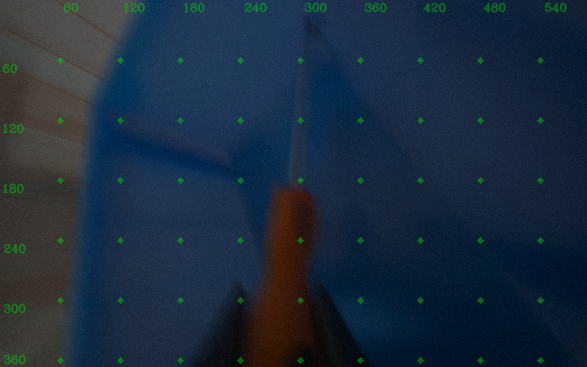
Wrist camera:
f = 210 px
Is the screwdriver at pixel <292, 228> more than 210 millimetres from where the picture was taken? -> no
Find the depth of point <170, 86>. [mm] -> 140 millimetres
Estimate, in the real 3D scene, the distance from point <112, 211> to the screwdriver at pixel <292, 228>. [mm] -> 94 millimetres
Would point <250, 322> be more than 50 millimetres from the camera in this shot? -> yes
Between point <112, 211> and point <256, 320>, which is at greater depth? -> point <112, 211>
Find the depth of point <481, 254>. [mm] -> 92 millimetres
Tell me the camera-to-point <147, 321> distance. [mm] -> 92 millimetres
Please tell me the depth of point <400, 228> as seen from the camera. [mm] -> 113 millimetres
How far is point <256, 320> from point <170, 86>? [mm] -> 143 millimetres
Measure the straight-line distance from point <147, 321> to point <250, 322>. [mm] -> 55 millimetres
